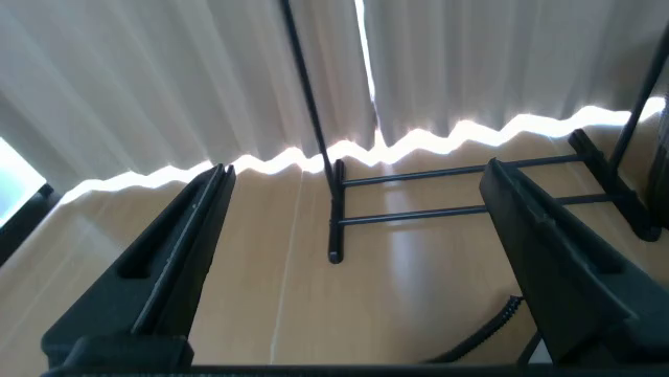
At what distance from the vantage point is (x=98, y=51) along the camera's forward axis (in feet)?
3.220

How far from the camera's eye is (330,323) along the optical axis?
0.759 m

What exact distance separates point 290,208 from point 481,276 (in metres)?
0.553

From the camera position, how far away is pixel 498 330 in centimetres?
67.1

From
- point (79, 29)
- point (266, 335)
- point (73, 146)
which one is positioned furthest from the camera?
point (73, 146)

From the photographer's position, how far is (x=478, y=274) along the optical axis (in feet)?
2.518

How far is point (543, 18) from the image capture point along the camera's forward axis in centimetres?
85.8

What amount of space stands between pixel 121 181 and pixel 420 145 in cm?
114.5

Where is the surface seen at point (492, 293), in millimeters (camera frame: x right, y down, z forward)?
(352, 233, 730)

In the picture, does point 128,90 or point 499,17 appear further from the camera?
point 128,90

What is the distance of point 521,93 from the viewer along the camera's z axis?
1000 mm

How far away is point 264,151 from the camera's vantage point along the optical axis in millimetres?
1176

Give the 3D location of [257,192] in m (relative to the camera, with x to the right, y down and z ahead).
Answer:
(-0.239, 0.018, 1.112)

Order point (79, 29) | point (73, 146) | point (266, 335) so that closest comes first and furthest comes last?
1. point (266, 335)
2. point (79, 29)
3. point (73, 146)

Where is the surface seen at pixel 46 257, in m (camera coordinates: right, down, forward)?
(-0.968, 0.241, 1.142)

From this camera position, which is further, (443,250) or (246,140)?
(246,140)

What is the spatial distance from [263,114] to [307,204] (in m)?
0.328

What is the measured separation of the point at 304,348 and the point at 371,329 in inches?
5.93

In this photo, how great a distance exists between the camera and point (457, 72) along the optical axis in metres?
0.964

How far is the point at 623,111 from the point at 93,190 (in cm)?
186.4

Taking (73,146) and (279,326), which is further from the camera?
(73,146)

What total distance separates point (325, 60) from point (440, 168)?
468 millimetres

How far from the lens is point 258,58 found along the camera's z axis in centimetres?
98.3
